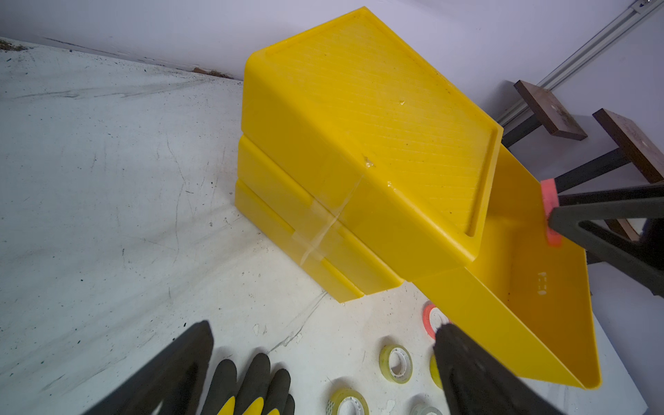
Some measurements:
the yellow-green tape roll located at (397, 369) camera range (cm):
32.5
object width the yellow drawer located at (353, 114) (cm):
20.1
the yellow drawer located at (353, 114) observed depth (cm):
17.8
